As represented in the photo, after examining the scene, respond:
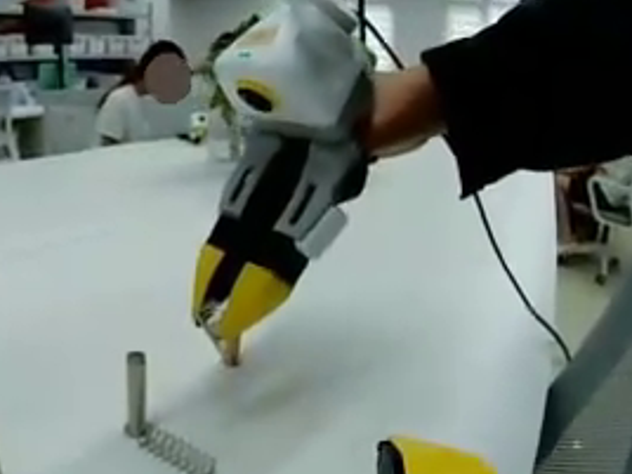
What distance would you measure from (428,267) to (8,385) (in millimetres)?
480

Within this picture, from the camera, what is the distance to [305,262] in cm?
28.3

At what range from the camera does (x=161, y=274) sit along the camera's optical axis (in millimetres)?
524

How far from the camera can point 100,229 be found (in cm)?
64.6

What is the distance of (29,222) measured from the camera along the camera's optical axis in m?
0.645

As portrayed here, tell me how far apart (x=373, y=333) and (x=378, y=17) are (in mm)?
5591

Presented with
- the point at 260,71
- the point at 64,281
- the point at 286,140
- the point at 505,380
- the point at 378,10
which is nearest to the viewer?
the point at 260,71

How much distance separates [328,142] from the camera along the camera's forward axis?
285mm

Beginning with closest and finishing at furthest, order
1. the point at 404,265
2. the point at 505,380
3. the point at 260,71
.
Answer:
the point at 260,71
the point at 505,380
the point at 404,265

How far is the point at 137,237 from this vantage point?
635 millimetres

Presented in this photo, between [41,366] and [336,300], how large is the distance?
0.942 feet

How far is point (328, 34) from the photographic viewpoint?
245mm

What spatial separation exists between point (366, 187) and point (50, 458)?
85.1cm

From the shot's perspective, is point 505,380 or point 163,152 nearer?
point 505,380

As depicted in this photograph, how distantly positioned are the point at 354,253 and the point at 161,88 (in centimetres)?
140.0

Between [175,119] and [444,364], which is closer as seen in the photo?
[444,364]

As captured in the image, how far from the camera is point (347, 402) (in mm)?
345

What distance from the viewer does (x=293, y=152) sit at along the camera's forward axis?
1.012ft

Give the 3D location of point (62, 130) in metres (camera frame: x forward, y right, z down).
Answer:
(2.548, -1.430, -0.618)

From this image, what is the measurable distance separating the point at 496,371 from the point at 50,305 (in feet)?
1.336

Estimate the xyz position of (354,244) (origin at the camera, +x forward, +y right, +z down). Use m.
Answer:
(0.674, 0.053, 0.010)

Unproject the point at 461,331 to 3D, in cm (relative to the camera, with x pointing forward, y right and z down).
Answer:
(45.9, 14.2, 8.7)

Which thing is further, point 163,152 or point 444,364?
point 163,152
